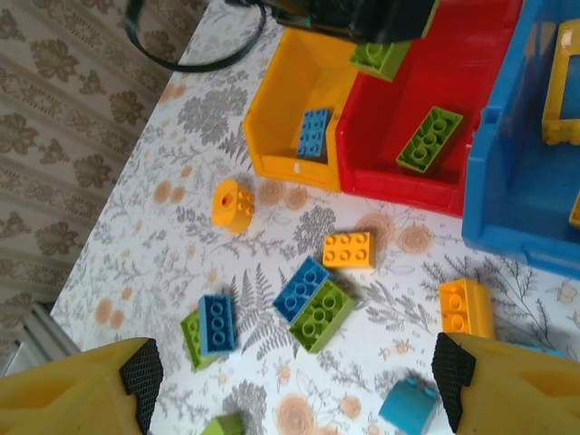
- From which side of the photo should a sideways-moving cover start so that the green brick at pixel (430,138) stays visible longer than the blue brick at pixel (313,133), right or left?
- Left
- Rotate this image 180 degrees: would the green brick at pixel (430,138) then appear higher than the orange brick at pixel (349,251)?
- No
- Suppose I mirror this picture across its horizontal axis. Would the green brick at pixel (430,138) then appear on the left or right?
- Right
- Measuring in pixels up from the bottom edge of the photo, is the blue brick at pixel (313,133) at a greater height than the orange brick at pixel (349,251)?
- Yes
